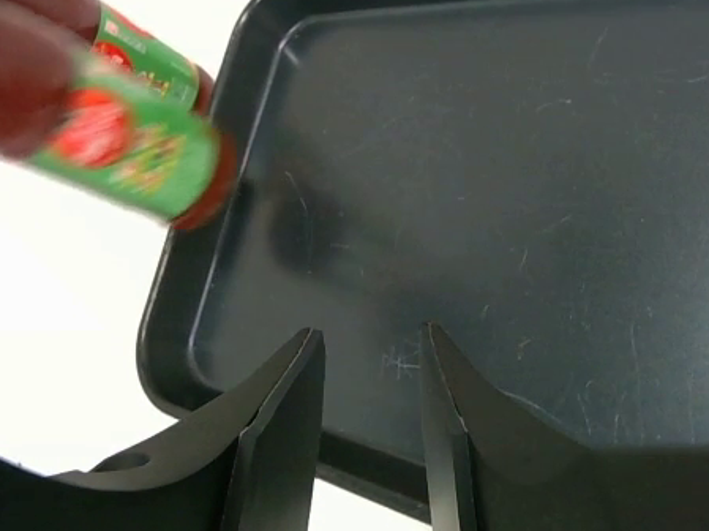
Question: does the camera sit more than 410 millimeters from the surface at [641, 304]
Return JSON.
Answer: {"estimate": false}

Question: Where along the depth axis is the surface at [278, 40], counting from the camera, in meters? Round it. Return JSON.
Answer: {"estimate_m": 0.36}

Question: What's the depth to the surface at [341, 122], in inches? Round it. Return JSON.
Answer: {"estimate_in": 13}

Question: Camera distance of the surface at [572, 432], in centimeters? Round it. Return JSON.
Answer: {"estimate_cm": 22}

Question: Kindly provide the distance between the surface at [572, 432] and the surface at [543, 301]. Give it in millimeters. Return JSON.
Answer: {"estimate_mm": 50}

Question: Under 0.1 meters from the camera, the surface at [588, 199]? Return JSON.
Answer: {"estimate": false}

